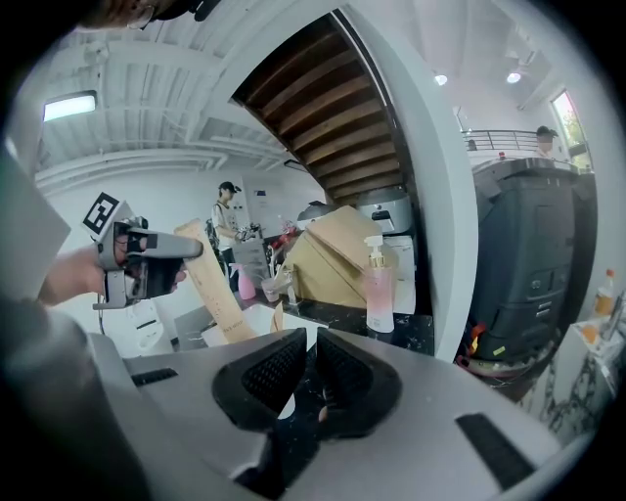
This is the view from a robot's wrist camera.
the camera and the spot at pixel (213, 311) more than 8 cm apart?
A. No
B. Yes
B
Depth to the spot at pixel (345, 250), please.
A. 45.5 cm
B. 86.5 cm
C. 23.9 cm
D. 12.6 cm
A
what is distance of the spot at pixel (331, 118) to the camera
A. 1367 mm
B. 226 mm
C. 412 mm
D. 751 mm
A
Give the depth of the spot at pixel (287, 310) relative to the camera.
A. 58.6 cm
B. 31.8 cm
A
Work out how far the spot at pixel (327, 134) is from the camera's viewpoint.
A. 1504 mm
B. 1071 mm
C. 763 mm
A
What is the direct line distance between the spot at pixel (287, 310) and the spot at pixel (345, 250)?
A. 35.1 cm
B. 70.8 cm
A
